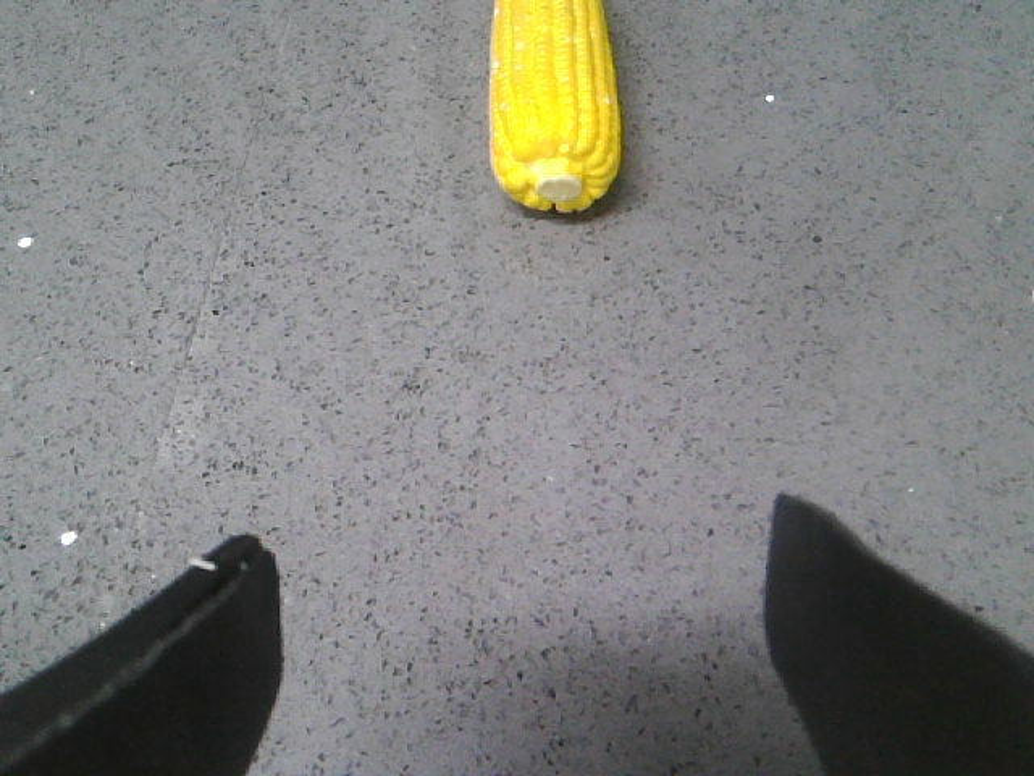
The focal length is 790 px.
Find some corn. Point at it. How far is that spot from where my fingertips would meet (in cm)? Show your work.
Where the fingertips would meet: at (532, 587), depth ≈ 11.7 cm
Corn: at (553, 97), depth ≈ 29.6 cm
Ahead = object depth − fingertip depth = 29.6 − 11.7 = 17.9 cm
Right of the fingertips ≈ 1.2 cm
Down from the fingertips ≈ -13.3 cm
Straight-line distance = √(ahead² + right² + down²) = √(17.9² + 1.2² + (-13.3)²) = 22.3 cm
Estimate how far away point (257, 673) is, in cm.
10.7
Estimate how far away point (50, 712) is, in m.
0.072
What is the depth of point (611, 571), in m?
0.249
